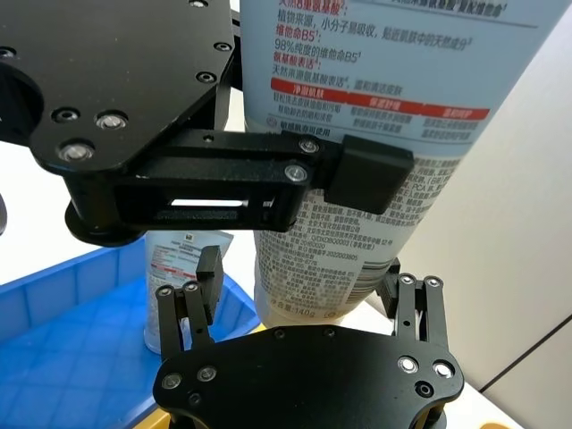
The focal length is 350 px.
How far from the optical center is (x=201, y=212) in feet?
0.270

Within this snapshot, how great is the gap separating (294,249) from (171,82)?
0.062 metres

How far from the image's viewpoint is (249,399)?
8.7 centimetres

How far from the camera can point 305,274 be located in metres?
0.124

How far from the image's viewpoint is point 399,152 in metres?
0.083

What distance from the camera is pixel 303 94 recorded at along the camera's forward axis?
8.0 cm

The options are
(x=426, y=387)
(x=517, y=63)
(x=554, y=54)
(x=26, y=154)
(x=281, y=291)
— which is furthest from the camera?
(x=26, y=154)

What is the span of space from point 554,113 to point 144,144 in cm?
39.9

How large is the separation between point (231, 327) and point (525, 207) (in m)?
0.347

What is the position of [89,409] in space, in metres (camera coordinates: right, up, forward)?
(-0.180, -0.178, 0.316)

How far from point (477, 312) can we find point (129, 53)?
46.8cm

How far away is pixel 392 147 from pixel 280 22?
0.038m

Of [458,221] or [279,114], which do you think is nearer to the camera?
[279,114]

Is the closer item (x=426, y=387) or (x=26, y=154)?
(x=426, y=387)

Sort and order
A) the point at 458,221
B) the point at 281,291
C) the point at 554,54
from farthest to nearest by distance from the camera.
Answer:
the point at 458,221 > the point at 554,54 > the point at 281,291

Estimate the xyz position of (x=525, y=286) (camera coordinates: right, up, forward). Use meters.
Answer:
(0.266, -0.081, 0.388)

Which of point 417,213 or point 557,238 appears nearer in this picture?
point 417,213

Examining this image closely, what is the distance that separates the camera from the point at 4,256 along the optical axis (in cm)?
41.5

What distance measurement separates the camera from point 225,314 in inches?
15.77

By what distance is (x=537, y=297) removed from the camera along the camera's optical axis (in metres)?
0.383

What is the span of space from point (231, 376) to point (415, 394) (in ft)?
0.156

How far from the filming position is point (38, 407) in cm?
30.6

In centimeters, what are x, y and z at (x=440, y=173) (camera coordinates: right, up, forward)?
(3.9, 1.0, 8.9)
